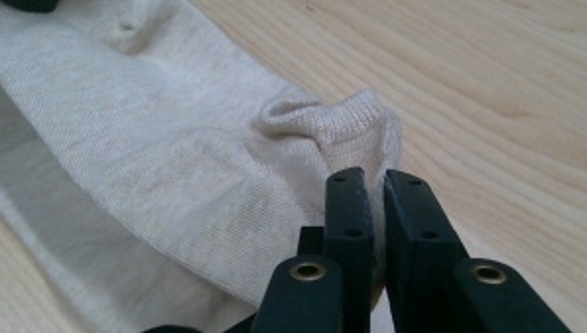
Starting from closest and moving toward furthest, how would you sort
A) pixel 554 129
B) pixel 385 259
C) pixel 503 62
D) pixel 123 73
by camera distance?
pixel 385 259
pixel 123 73
pixel 554 129
pixel 503 62

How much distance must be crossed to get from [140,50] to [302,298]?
0.460 ft

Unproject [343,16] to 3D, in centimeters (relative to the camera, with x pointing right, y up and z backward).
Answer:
(3.0, 8.7, -25.3)

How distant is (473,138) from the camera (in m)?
0.20

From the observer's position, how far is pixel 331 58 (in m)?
0.23

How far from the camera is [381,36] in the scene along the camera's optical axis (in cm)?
24.3

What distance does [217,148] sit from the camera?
0.13 metres

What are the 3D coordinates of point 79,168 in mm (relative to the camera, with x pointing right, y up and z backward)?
(-53, -1, -113)

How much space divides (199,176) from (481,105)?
156 mm

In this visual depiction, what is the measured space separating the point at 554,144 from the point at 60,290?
0.696 feet

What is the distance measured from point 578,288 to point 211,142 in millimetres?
142

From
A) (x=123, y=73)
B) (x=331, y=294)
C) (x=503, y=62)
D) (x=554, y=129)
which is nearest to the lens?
(x=331, y=294)

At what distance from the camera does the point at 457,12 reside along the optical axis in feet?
0.86

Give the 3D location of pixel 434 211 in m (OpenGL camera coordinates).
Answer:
(0.027, -0.009, -0.080)

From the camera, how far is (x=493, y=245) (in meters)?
0.16

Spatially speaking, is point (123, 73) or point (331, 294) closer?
point (331, 294)

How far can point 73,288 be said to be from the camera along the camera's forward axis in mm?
137

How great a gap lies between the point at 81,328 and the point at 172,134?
2.62 inches

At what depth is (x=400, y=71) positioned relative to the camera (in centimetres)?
22.4

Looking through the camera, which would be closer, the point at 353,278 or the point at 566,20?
the point at 353,278

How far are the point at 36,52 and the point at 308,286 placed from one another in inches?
4.97

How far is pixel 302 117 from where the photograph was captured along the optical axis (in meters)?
0.11

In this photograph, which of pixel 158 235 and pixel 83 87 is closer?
pixel 158 235
